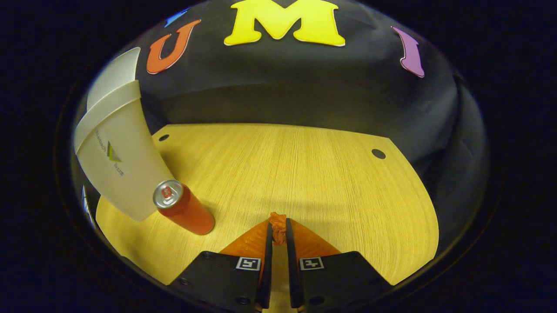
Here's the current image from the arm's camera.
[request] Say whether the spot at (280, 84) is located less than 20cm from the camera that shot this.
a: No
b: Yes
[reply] a
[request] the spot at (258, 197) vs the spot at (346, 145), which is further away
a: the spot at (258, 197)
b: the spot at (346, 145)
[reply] b
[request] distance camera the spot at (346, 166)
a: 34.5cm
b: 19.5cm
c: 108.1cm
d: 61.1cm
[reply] a
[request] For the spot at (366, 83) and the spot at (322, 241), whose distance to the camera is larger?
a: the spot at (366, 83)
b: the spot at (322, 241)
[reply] a
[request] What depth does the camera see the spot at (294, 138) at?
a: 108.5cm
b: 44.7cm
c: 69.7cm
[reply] b
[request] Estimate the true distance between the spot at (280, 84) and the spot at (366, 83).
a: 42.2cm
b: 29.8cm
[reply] b
